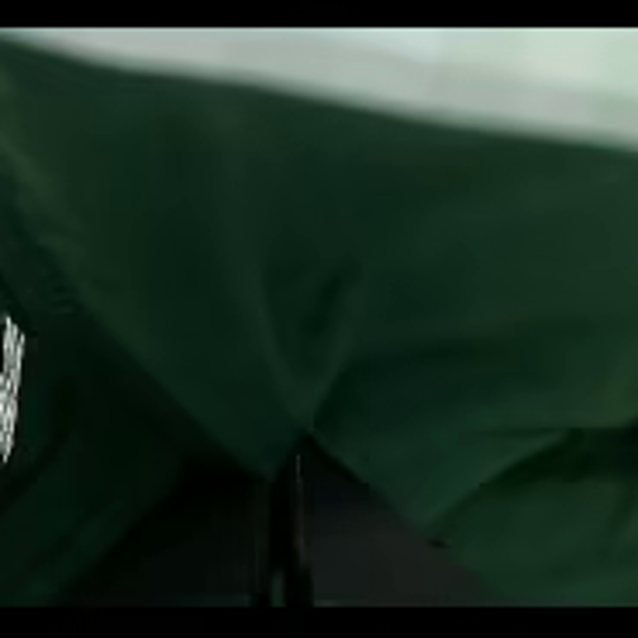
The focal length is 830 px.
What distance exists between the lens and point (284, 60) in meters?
0.235

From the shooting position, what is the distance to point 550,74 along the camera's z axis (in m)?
0.287

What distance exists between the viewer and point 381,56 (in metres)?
0.252

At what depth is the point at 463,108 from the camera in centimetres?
26.9

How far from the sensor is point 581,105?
296mm

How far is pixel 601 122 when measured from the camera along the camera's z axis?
11.94 inches
